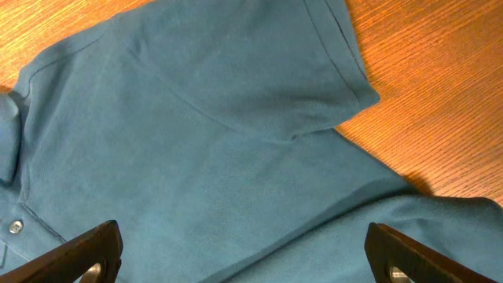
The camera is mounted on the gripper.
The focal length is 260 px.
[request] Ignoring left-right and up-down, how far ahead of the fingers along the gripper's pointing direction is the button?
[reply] Approx. 4.9 inches
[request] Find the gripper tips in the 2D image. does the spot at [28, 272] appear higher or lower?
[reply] Lower
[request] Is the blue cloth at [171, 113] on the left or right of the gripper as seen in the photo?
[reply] Left
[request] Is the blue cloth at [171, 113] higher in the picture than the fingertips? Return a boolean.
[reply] True
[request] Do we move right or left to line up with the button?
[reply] Left
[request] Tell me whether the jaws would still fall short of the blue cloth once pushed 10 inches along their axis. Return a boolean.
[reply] False
